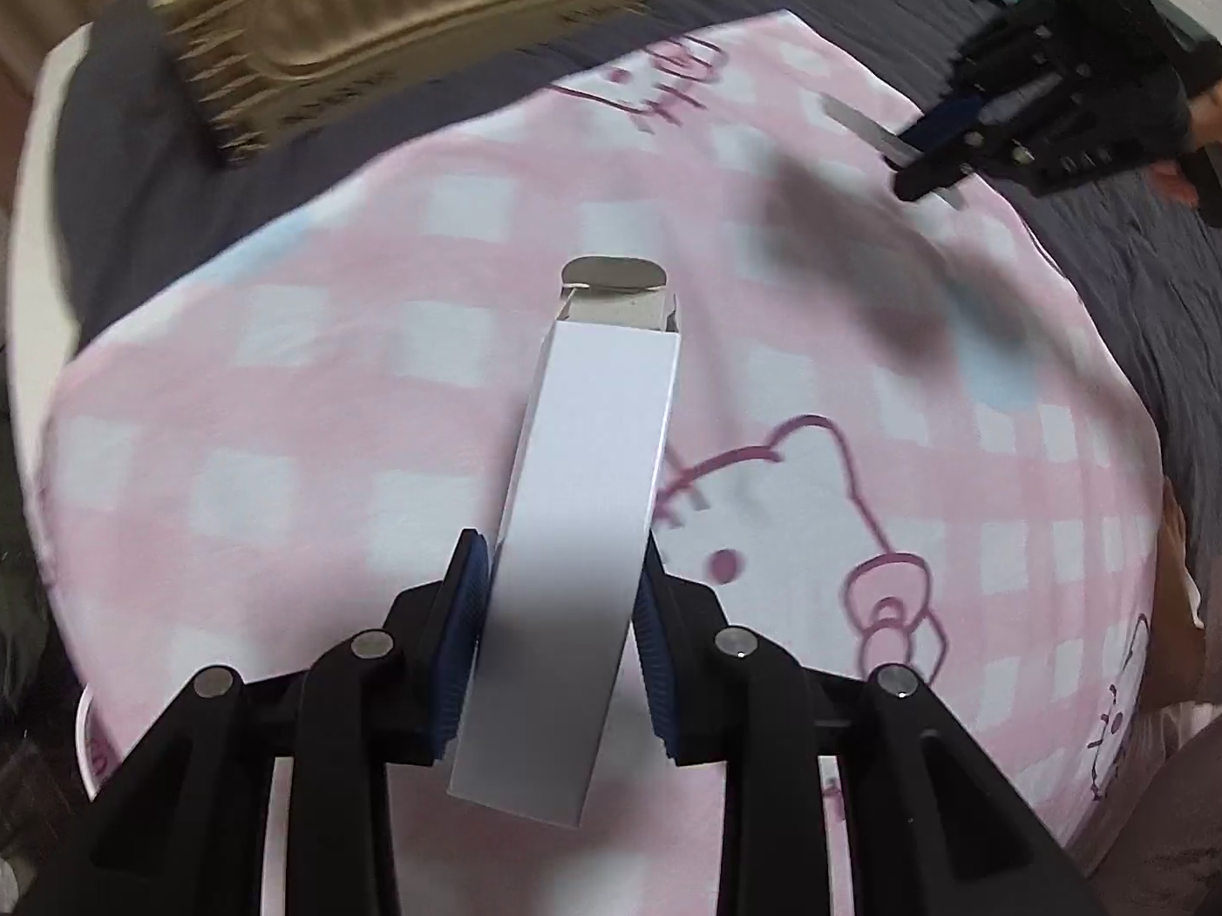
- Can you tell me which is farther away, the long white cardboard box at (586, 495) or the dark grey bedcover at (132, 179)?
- It would be the dark grey bedcover.
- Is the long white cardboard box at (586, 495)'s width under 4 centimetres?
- yep
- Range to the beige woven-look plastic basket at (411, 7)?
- Approximately 21 centimetres.
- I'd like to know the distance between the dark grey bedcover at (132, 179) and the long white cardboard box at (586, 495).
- approx 30 centimetres
